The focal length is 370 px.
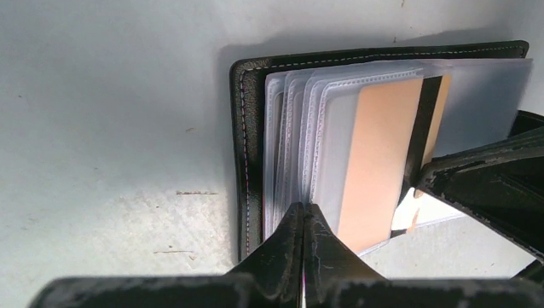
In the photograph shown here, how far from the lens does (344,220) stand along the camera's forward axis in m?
0.16

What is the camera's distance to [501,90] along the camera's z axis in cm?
17.6

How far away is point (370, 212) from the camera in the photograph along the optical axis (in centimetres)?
16.6

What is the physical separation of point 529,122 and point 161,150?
0.20 meters

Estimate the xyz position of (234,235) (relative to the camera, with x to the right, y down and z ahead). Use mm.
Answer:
(-16, 36, 164)

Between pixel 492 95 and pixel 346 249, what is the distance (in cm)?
13.3

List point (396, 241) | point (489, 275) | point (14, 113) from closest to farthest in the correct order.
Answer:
point (14, 113) → point (396, 241) → point (489, 275)

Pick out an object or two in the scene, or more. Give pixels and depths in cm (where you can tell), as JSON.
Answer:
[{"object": "clear sleeves", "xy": [290, 124]}, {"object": "card holder", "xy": [244, 132], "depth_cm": 13.9}, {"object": "pale credit card", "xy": [483, 95], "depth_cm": 17.1}]

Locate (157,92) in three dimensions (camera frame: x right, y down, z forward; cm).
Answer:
(-3.7, -2.0, 12.3)

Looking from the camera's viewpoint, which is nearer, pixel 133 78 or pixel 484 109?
pixel 133 78

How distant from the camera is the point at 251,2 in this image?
0.12 meters

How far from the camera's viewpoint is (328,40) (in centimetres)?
13.9

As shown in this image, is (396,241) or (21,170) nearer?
(21,170)

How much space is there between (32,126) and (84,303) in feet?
0.32

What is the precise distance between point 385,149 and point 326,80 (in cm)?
4.7

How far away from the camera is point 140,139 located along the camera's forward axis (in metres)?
0.13

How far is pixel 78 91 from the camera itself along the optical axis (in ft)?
0.37

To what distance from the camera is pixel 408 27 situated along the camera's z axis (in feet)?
0.50
